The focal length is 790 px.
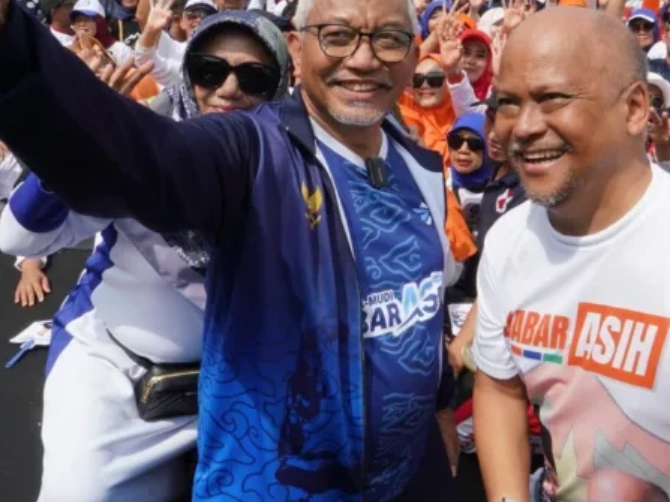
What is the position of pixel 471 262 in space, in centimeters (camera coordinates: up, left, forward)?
(-5, -66, 372)

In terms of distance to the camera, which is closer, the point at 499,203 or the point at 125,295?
the point at 125,295

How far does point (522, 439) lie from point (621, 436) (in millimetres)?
340

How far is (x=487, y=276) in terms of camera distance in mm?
1784

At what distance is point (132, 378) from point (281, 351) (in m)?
0.75

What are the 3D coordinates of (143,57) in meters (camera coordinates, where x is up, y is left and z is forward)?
(1.08, 1.05, 4.35)

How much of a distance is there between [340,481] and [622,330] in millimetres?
767

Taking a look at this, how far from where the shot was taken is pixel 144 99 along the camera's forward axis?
12.6 ft

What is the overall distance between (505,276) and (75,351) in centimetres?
131

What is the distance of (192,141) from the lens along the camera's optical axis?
148 cm

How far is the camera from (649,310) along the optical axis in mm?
1429

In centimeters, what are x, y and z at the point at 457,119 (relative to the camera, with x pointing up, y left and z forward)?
(80, -75, 463)

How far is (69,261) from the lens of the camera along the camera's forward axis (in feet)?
13.6

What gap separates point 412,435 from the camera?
6.62 feet

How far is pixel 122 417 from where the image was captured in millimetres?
2260

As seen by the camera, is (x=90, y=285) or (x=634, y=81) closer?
(x=634, y=81)

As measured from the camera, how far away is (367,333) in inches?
70.3

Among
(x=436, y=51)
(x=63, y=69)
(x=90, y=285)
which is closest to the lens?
(x=63, y=69)

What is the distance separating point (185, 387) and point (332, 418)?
60 cm

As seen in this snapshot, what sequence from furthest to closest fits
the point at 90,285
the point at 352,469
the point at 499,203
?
1. the point at 499,203
2. the point at 90,285
3. the point at 352,469

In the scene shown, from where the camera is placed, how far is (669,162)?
12.0 ft

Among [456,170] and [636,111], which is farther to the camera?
[456,170]

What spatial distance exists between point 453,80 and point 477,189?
45.8 inches
